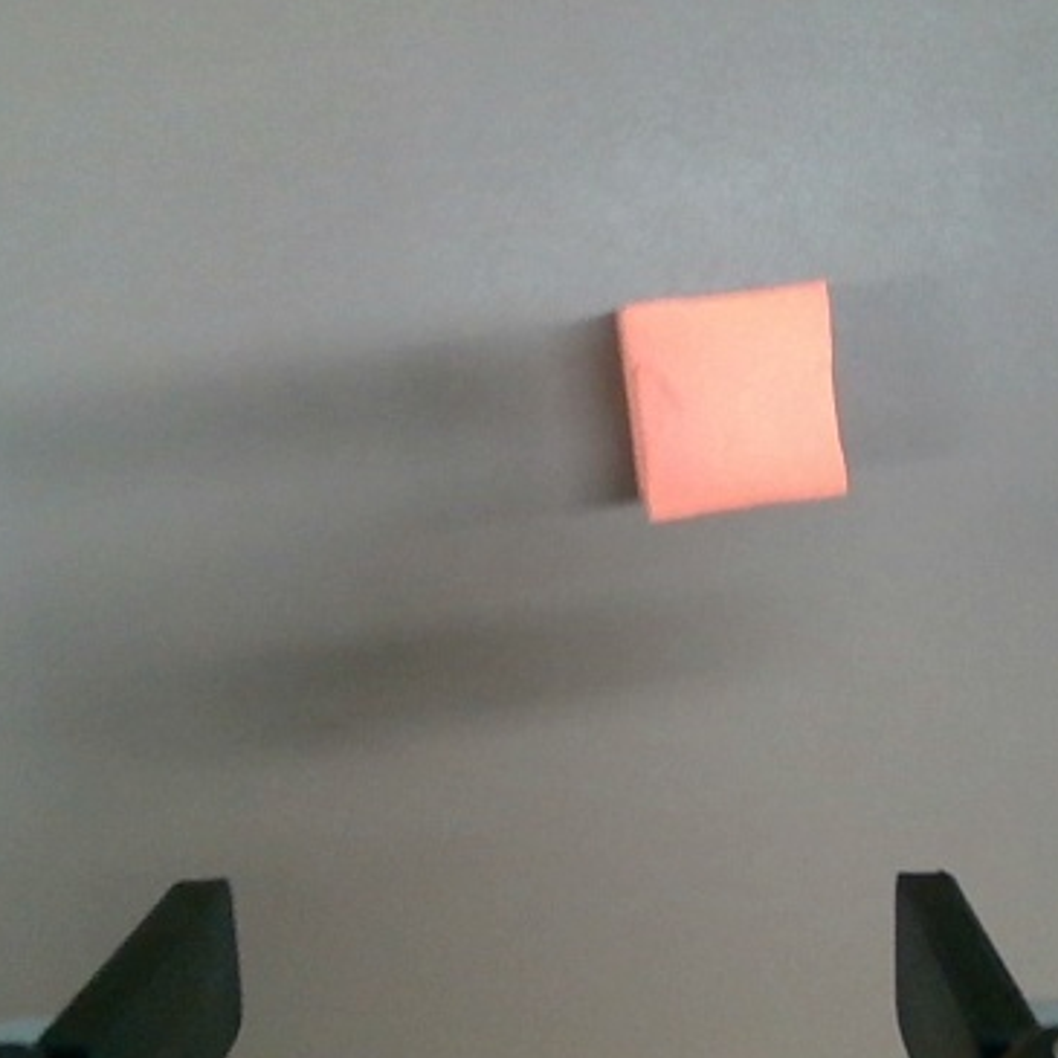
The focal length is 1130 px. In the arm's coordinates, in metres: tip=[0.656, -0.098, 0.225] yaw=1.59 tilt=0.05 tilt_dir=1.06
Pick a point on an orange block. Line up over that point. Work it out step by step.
Orange block: pixel (729, 375)
Where the gripper would land: (576, 573)
Error right in the picture: about 0.047 m
Error up in the picture: about 0.068 m
Picture right, in the arm's axes = (cos(yaw), sin(yaw)) = (cos(1.59), sin(1.59)) = (-0.019, 1.000)
Picture up, in the arm's axes = (-sin(yaw), cos(yaw)) = (-1.000, -0.019)
Move = error right * picture right + error up * picture up = 0.047 * (-0.019, 1.000) + 0.068 * (-1.000, -0.019) = (-0.069, 0.046) m
Goal = tip + move = (0.656, -0.098) + (-0.069, 0.046) = (0.587, -0.052) m
Distance to move = sqrt((-0.069)^2 + 0.046^2) = 0.083 m
Lined up before the move (within 0.02 m)? 0.083 >= 0.02, so no
